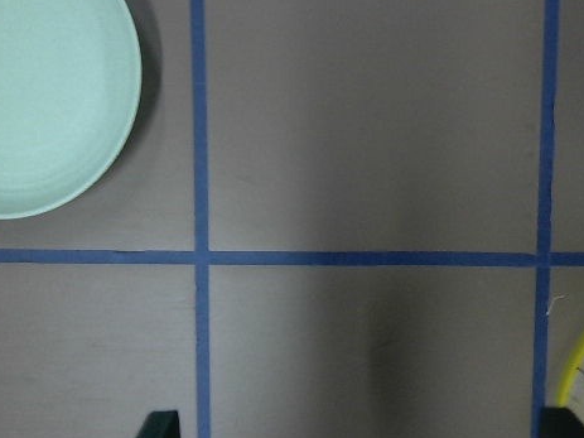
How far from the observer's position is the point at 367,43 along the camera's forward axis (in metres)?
0.400

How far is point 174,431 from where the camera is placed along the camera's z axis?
142 millimetres

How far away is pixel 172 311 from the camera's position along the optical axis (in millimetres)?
425

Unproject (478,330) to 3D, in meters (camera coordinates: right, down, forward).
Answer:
(0.133, 0.079, 0.413)

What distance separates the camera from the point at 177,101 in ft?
1.348

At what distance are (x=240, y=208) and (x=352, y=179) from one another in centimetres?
8.2

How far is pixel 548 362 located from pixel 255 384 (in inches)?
8.28

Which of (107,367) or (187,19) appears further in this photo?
(107,367)

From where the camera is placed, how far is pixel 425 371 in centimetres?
41.8

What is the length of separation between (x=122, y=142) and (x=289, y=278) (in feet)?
0.483

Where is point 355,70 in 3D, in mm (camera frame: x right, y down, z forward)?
(44, -104, 403)

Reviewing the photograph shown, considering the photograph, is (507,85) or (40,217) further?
(40,217)

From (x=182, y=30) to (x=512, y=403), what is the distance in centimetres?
35.3

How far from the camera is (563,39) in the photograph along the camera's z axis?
393 mm

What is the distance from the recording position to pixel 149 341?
0.428m

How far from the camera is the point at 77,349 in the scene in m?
0.431

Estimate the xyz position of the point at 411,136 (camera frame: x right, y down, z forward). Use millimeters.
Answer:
(84, -57, 405)

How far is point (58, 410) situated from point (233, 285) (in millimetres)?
160

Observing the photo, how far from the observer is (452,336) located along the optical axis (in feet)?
1.361

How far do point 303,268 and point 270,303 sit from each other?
3.5 centimetres
